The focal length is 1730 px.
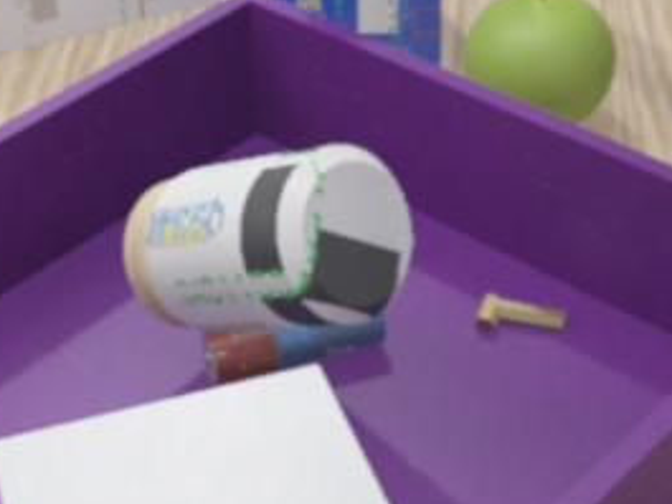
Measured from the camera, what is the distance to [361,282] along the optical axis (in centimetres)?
60.4

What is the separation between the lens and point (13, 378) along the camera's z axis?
681 mm

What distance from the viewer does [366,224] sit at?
60.7 centimetres

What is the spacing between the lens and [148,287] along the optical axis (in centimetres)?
65.4

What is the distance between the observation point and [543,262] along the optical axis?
28.50 inches

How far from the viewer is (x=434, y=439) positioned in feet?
2.133

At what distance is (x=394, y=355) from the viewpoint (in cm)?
68.8
